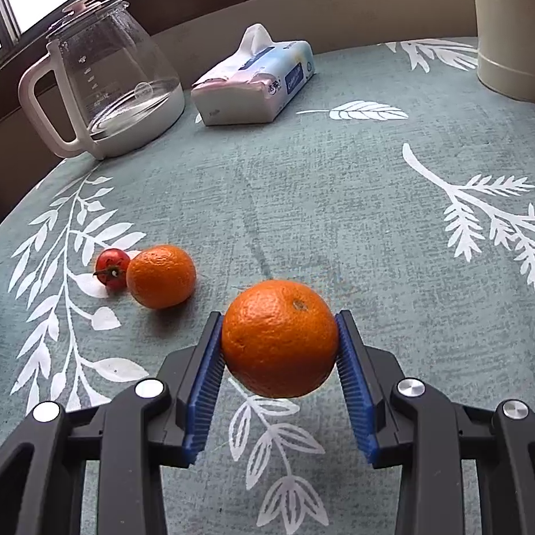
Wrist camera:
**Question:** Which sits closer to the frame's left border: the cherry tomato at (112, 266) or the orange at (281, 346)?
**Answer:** the cherry tomato

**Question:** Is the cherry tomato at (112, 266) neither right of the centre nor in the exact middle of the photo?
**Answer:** yes

